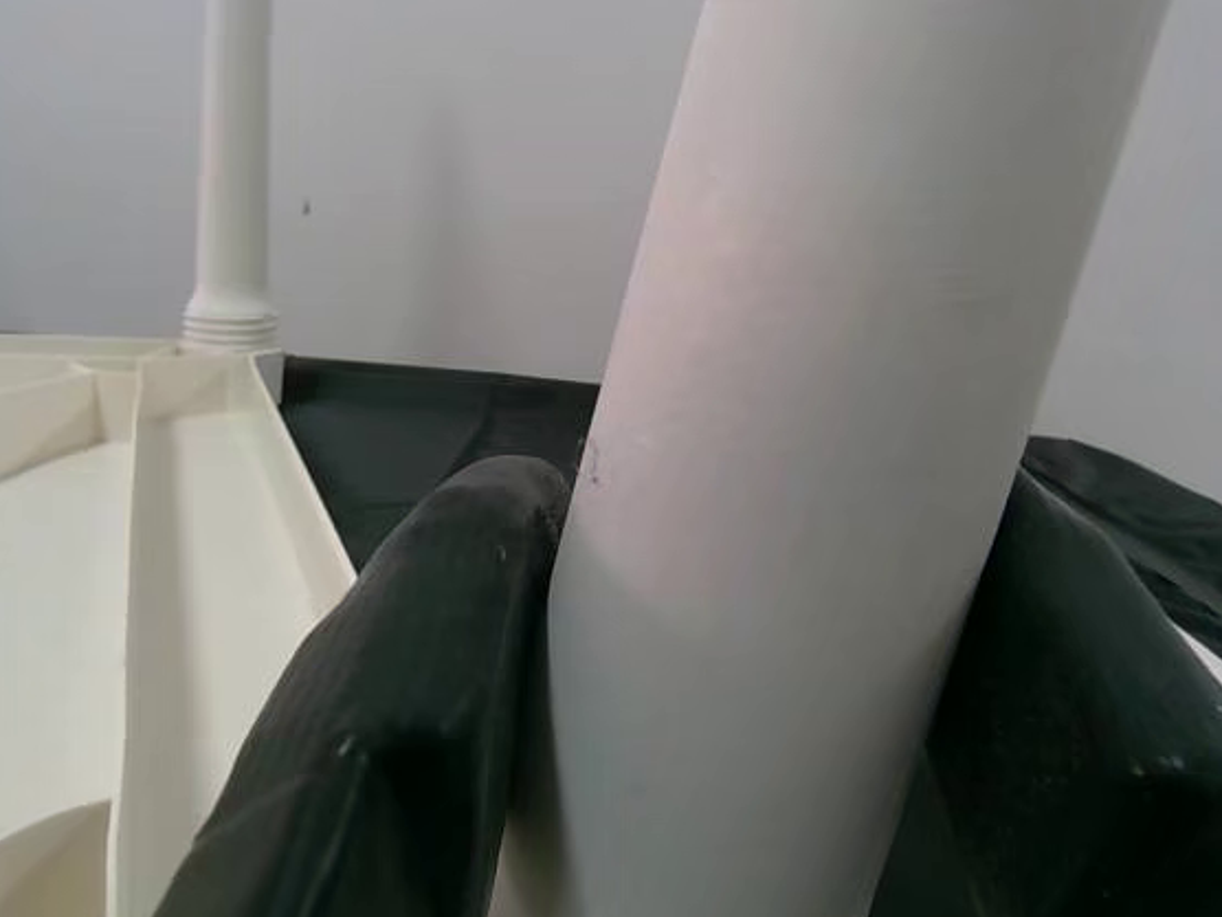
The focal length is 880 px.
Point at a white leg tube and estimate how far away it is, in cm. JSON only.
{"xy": [917, 69], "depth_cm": 6.0}
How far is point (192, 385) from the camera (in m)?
0.484
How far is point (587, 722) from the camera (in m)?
0.070
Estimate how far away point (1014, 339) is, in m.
0.064
